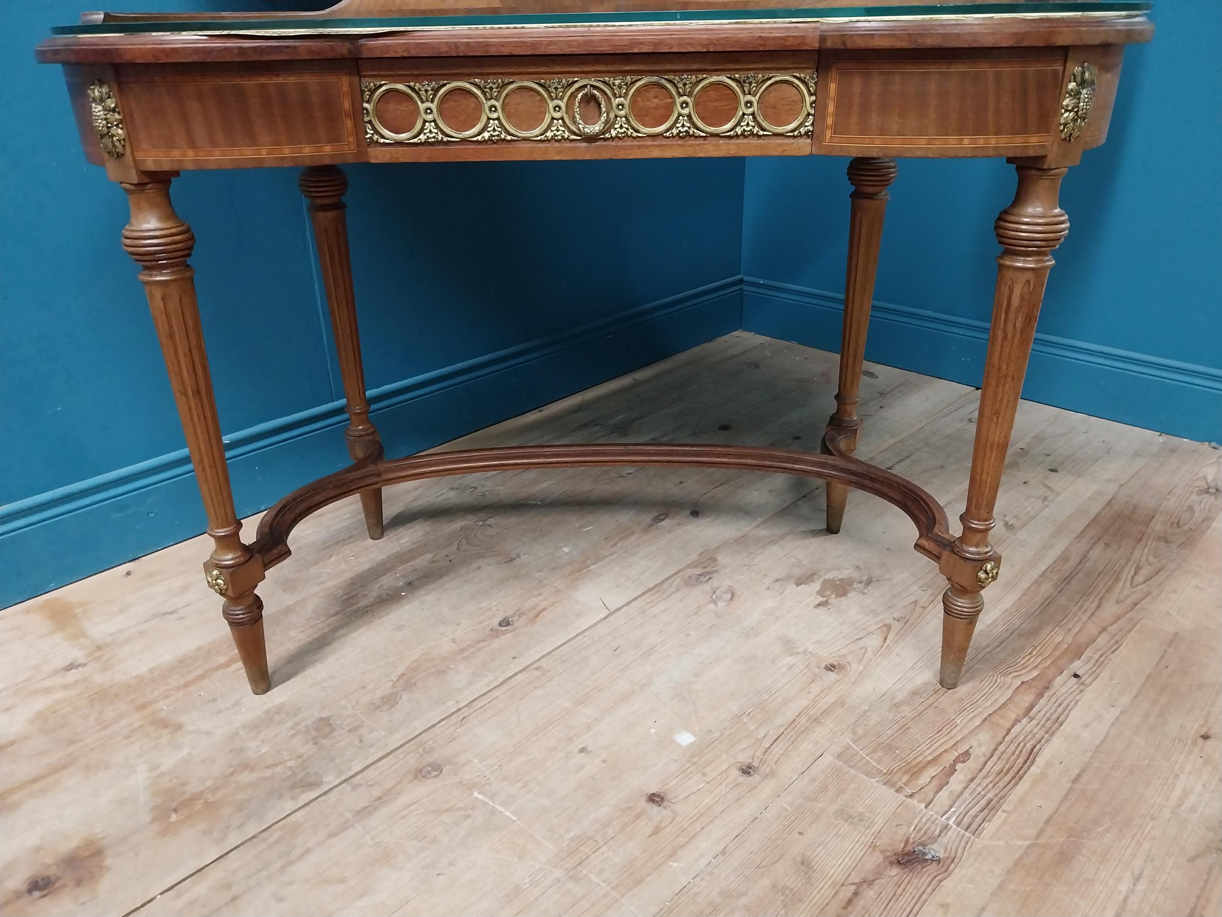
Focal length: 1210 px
The longest side of the fluted tapered leg at column 998, row 396 is approximately fifty-eight centimetres.
From the viewpoint of this photo, the fluted tapered leg at column 998, row 396 is one hundred thirty-four centimetres away.
The camera is separated from the drawer front at column 941, row 103 by one hundred nineteen centimetres.
